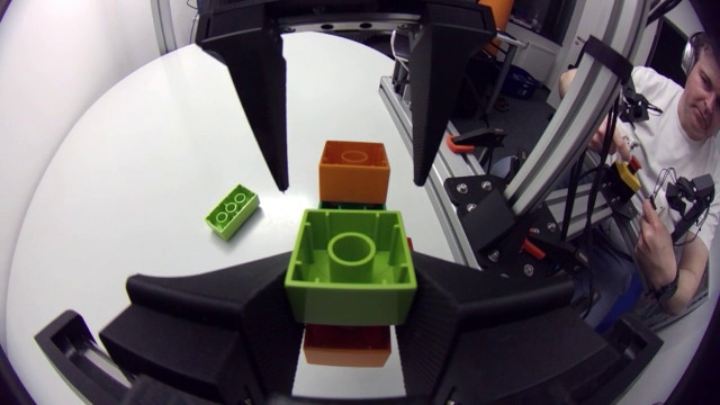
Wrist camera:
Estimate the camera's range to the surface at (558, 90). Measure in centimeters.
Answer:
The camera is 213.1cm from the surface at (558, 90).
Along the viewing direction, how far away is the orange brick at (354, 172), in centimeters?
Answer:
About 12.2cm.
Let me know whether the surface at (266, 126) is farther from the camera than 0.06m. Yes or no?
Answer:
Yes
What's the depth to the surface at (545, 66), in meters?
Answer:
Maybe 2.235m.
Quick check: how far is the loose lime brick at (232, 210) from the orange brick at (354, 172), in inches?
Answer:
Around 8.2in, point to point.
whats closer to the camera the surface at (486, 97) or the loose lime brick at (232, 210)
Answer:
The loose lime brick at (232, 210), I think.
